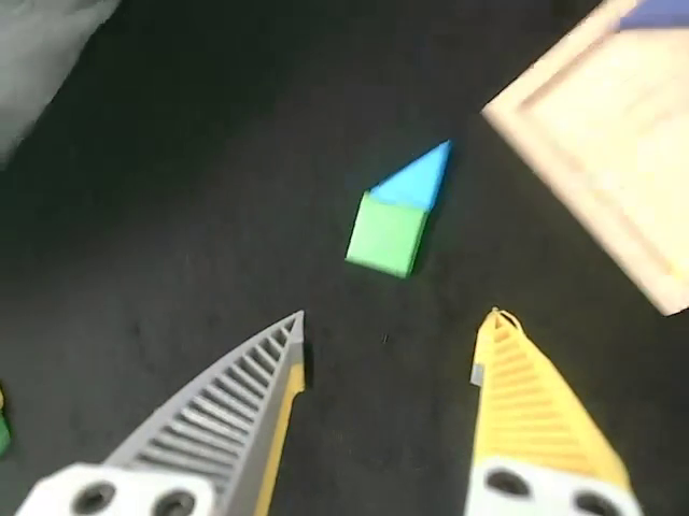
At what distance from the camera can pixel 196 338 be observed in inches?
12.02

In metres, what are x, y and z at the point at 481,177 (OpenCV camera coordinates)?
(0.072, -0.036, 0.237)

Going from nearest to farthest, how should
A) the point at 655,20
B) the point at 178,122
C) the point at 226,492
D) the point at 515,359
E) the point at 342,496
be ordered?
the point at 226,492 < the point at 515,359 < the point at 655,20 < the point at 342,496 < the point at 178,122

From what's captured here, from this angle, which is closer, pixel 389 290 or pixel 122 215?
pixel 389 290

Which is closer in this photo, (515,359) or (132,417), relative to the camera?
(515,359)

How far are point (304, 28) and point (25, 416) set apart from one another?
0.345 metres

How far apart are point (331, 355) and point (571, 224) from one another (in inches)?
5.35

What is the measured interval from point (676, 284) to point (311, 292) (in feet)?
0.555

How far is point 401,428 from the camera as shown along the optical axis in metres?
0.248

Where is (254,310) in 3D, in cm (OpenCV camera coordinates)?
(-4.6, 3.4, 28.8)

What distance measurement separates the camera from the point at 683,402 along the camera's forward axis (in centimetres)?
20.2

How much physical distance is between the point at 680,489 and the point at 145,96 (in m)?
0.361

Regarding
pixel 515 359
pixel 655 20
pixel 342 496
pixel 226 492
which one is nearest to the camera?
pixel 226 492

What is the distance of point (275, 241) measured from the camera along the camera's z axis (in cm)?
28.4

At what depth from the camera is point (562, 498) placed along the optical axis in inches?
2.73

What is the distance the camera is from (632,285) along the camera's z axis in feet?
0.690

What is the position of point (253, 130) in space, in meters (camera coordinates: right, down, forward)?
(-0.048, -0.073, 0.293)

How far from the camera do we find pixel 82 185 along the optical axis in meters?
0.353

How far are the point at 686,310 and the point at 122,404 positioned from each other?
1.062 feet

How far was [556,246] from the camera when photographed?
0.223m

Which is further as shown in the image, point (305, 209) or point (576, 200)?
point (305, 209)

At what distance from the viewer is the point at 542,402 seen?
9.5 centimetres

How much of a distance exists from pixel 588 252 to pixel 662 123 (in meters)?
0.062
